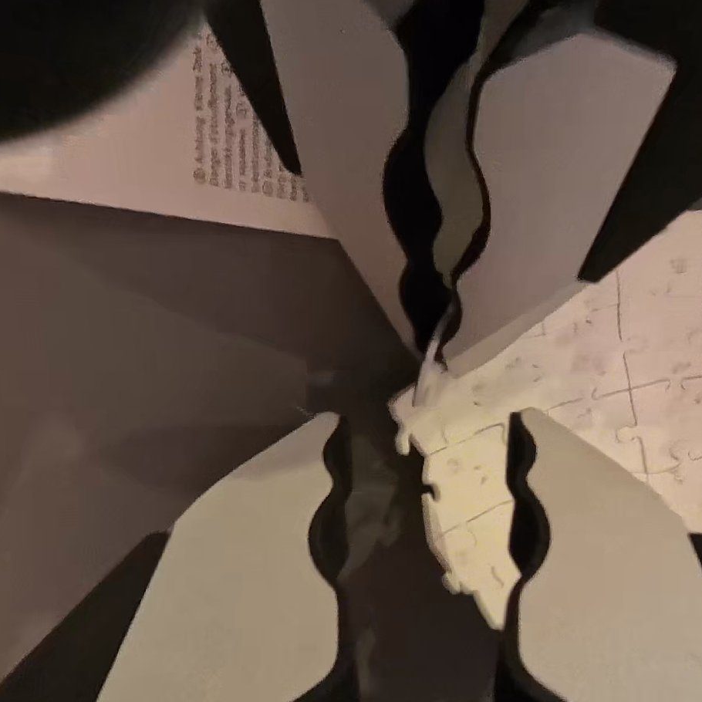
Question: Tell me the distance from the viewpoint to point x=649, y=158.
a. 5.4 cm
b. 9.1 cm
Answer: b. 9.1 cm

Question: Would you say point x=416, y=20 or point x=93, y=292 is farther from the camera?
a. point x=93, y=292
b. point x=416, y=20
Answer: a. point x=93, y=292

Question: I need to know which is nearer the camera, point x=410, y=171 or point x=134, y=693.
a. point x=410, y=171
b. point x=134, y=693
Answer: b. point x=134, y=693

Question: Point x=190, y=518 further away than point x=676, y=279?
a. Yes
b. No
Answer: b. No

